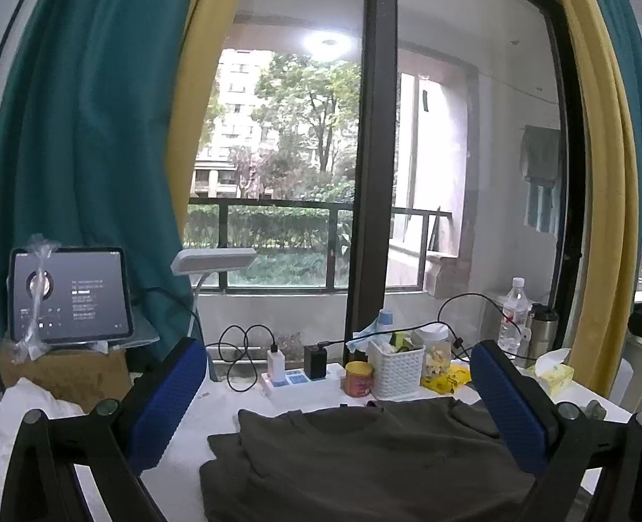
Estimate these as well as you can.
How far is the power strip at [298, 381] located from the dark olive-grey t-shirt at [367, 476]?
(A) 271 millimetres
(B) 528 millimetres
(C) 1031 millimetres

A

how far the spot at pixel [270, 303] from the white-covered table at [224, 420]
(A) 33 millimetres
(B) 142 millimetres
(C) 68 millimetres
(D) 296 millimetres

D

The spot at pixel [434, 37] from the spot at pixel [427, 185], distance?
(A) 433 millimetres
(B) 261 millimetres

A

Please determine how far apart the spot at pixel [497, 359] and the spot at pixel [98, 73] are.
(A) 2107 millimetres
(B) 1168 millimetres
(C) 647 millimetres

C

Depth ordering question: the dark olive-grey t-shirt at [367, 476] in front of the spot at pixel [136, 338] relative to the camera?
(A) Yes
(B) No

A

Find the distance between the spot at pixel [322, 278] and the spot at pixel [136, 338].
(A) 290 millimetres
(B) 658 millimetres
(C) 437 millimetres
(D) 992 millimetres

C

